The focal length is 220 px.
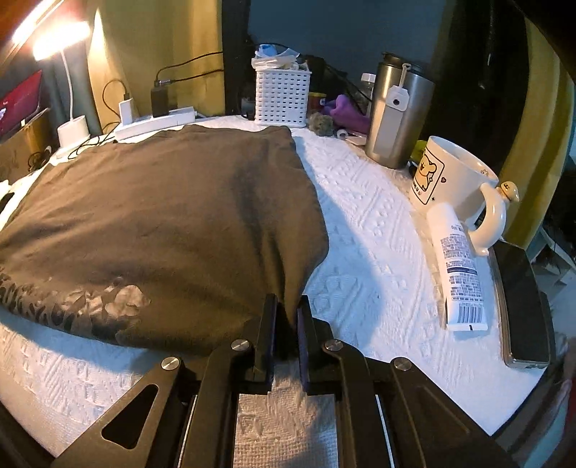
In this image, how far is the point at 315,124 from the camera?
0.35 metres

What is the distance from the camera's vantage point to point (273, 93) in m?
0.33

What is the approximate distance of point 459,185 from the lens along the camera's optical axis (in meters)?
0.16

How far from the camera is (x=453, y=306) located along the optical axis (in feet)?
0.40

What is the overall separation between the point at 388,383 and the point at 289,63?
1.387 feet

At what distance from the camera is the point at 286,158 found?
24.7 cm

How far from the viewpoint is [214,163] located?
0.23 metres

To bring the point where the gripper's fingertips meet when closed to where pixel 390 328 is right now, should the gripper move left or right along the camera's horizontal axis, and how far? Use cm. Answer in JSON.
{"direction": "right", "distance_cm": 6.6}

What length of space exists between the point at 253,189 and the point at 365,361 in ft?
0.56

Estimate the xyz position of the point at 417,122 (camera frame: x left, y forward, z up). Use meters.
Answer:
(-0.177, 0.228, 0.168)

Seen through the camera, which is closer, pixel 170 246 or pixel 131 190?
pixel 170 246

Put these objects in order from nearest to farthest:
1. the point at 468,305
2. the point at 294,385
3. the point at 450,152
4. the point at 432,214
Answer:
the point at 294,385
the point at 468,305
the point at 432,214
the point at 450,152

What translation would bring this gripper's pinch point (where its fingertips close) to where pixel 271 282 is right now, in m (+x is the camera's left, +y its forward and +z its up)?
(0.011, 0.006, 0.014)

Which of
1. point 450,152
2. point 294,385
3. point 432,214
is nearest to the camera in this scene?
point 294,385

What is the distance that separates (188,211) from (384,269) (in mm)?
163

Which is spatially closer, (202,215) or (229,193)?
(202,215)

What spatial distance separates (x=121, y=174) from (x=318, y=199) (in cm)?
24.9

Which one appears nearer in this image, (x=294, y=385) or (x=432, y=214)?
(x=294, y=385)

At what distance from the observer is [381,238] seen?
0.594 feet

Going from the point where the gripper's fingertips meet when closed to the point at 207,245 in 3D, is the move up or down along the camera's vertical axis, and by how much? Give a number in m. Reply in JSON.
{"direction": "up", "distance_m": 0.037}

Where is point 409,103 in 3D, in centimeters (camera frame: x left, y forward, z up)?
(-15.4, 20.4, 17.8)

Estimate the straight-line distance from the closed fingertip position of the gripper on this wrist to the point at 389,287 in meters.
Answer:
0.07

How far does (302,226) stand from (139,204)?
15.5 cm

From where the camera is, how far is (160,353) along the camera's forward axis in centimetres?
9.9

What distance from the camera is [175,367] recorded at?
0.06 metres

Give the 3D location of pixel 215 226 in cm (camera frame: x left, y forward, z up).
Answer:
(5.4, 16.0, 1.4)

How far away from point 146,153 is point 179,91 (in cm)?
25.7
